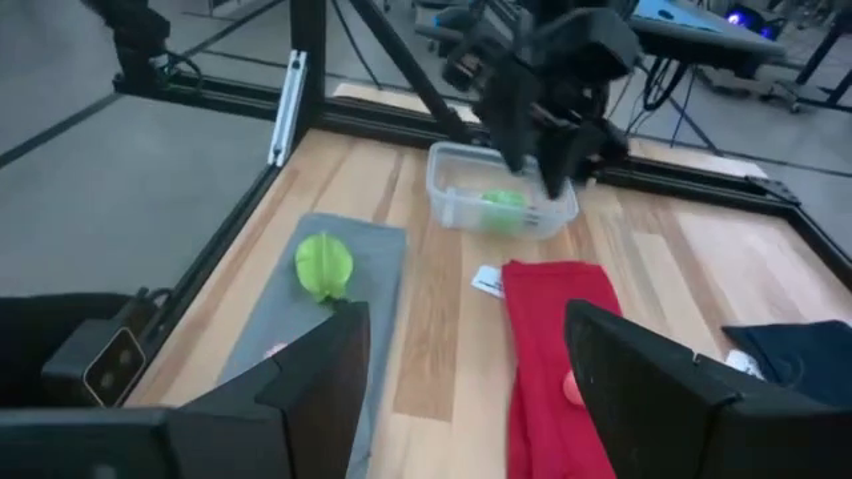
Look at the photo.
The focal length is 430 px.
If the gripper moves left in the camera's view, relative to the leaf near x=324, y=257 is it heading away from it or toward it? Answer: Toward it.
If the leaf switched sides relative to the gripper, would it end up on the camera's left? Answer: No.
